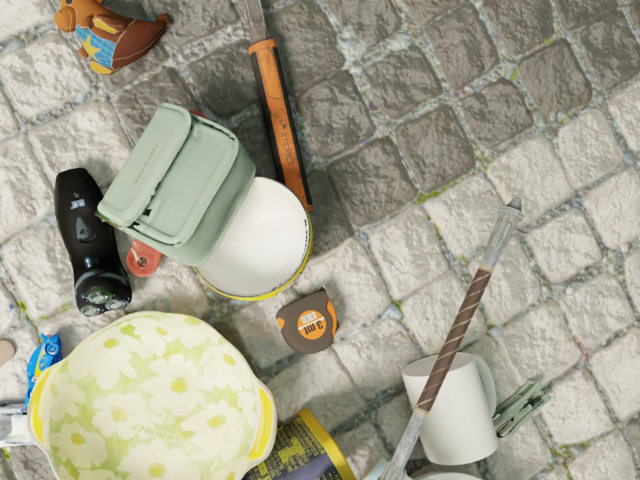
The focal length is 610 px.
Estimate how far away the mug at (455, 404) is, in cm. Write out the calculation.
Edge pixels: (459, 351), (459, 465)
True span parallel to the image plane ≈ 11.7 cm
Apparent span = 465 - 351 = 114 px
Distance = focal length × true span / apparent span = 610 × 11.7 / 114 = 62.6 cm
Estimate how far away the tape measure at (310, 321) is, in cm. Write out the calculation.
Edge pixels: (281, 335), (335, 311)
True span parallel to the image plane ≈ 6.0 cm
Apparent span = √((335 - 281)² + (335 - 311)²) = 59 px
Distance = focal length × true span / apparent span = 610 × 6.0 / 59 = 62.0 cm
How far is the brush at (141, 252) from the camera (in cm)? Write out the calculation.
Edge pixels: (204, 116), (135, 275)
True span parallel to the image plane ≈ 17.2 cm
Apparent span = √((204 - 135)² + (275 - 116)²) = 173 px
Distance = focal length × true span / apparent span = 610 × 17.2 / 173 = 60.6 cm
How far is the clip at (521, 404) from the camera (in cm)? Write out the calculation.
Edge pixels: (495, 430), (542, 386)
True span parallel to the image plane ≈ 6.9 cm
Apparent span = √((542 - 495)² + (430 - 386)²) = 64 px
Distance = focal length × true span / apparent span = 610 × 6.9 / 64 = 65.8 cm
